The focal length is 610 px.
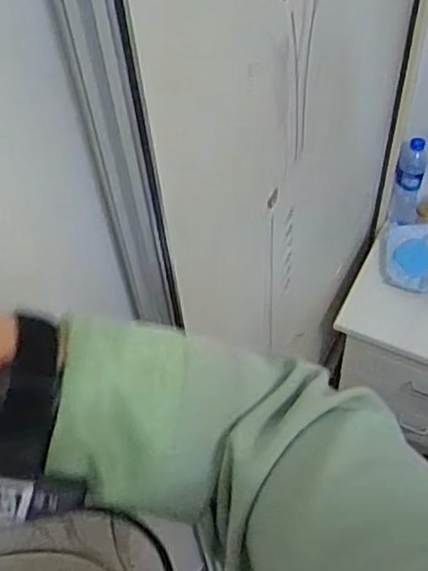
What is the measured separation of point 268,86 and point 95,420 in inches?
17.04

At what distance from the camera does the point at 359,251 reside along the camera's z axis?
1483 mm

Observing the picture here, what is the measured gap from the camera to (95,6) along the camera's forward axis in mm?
351

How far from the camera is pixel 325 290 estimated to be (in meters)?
1.41

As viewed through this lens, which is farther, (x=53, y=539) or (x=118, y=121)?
(x=53, y=539)

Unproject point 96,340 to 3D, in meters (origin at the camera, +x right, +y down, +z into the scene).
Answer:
(-0.061, 0.029, 0.330)

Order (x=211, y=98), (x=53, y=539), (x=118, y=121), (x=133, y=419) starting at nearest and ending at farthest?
(x=133, y=419) < (x=118, y=121) < (x=211, y=98) < (x=53, y=539)

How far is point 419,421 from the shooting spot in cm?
139.3

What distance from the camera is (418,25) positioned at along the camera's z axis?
1.13m

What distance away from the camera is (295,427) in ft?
1.06

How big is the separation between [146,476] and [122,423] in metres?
0.03

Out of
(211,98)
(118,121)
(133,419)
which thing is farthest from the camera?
(211,98)

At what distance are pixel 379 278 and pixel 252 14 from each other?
3.124 feet

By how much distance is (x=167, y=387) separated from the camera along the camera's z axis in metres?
0.33

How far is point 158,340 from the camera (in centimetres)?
34.6

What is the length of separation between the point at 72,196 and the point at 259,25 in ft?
0.84

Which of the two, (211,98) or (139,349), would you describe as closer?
(139,349)

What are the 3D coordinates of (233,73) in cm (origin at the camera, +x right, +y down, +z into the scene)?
(1.9, -19.2, 55.6)

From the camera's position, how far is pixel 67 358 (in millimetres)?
318

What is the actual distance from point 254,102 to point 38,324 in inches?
14.54

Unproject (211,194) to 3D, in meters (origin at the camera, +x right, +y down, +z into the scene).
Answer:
(-0.001, -0.092, 0.619)

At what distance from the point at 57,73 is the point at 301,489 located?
0.970 ft

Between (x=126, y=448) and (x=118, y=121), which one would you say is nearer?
(x=126, y=448)
